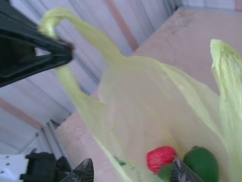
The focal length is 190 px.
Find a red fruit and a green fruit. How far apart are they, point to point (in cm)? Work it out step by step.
Red fruit: at (161, 158), depth ≈ 39.9 cm
Green fruit: at (201, 165), depth ≈ 34.8 cm
Difference in the image plane ≈ 6.6 cm
Depth difference = 39.9 - 34.8 = 5.1 cm
Straight-line distance = √(difference in the image plane² + depth difference²) = √(6.6² + 5.1²) = 8.3 cm
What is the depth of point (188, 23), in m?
0.709
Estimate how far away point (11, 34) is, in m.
0.146
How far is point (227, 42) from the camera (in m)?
0.565
